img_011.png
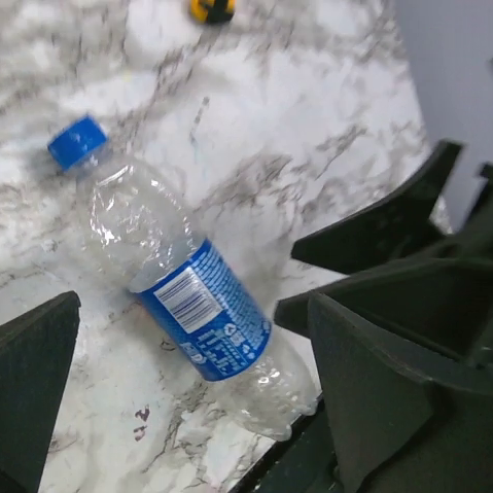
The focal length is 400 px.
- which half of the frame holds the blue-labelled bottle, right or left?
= left
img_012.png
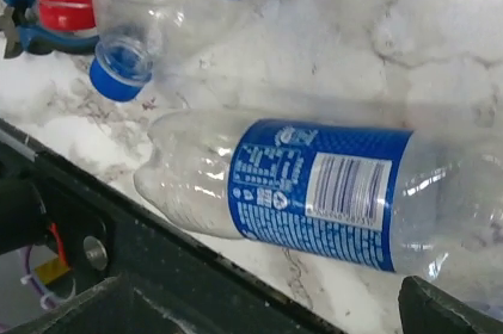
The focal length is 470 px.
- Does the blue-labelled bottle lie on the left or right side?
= right
